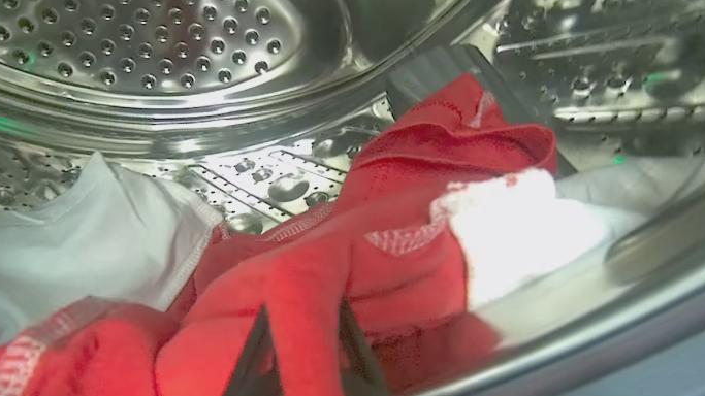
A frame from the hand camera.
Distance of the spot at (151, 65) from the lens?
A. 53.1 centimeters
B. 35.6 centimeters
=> B
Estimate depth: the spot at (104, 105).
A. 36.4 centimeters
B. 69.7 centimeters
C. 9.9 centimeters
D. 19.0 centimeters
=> A
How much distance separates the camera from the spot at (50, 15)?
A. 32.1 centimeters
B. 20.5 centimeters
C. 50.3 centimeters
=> A
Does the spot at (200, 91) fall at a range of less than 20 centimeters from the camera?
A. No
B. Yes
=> A
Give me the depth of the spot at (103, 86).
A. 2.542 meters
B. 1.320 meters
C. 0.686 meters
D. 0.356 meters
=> D
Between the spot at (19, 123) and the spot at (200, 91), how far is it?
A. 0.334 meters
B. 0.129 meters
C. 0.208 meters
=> B
